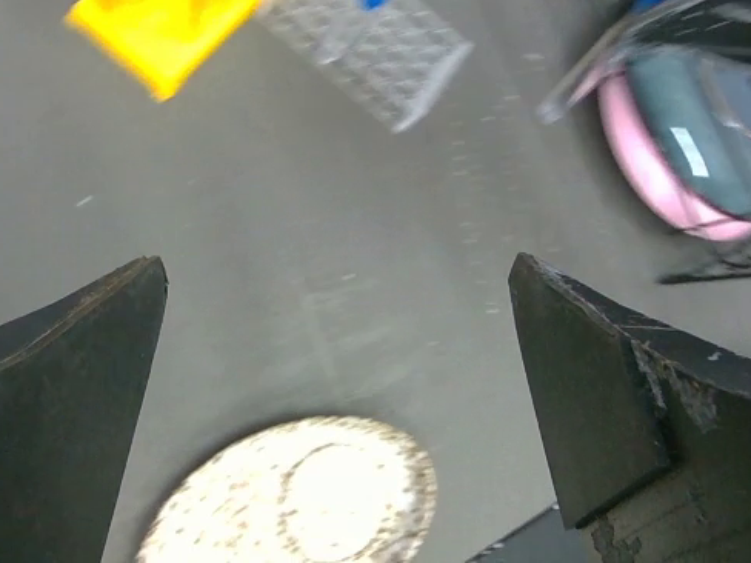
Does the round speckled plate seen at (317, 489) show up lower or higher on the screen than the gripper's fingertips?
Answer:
lower
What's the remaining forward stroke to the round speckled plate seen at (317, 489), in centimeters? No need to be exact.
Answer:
1cm
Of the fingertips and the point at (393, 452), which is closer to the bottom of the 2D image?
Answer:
the point at (393, 452)
